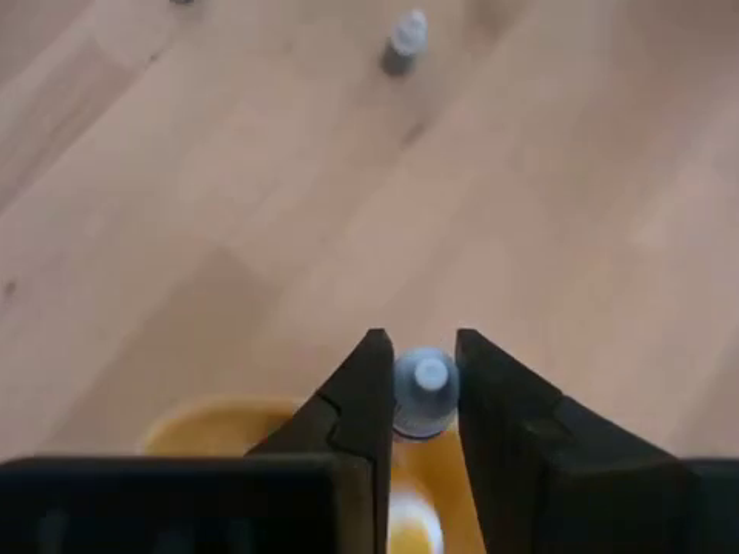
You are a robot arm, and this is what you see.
Prompt: Between the surface at (719,43) and the surface at (217,242), which is nearer the lens?
Response: surface at (217,242)

Prompt: Give an estimate of the distance between the surface at (217,242) and the surface at (327,145). Use mm.
Response: 84

Prompt: What's the range from the camera to the surface at (265,303), in mm?
Response: 275

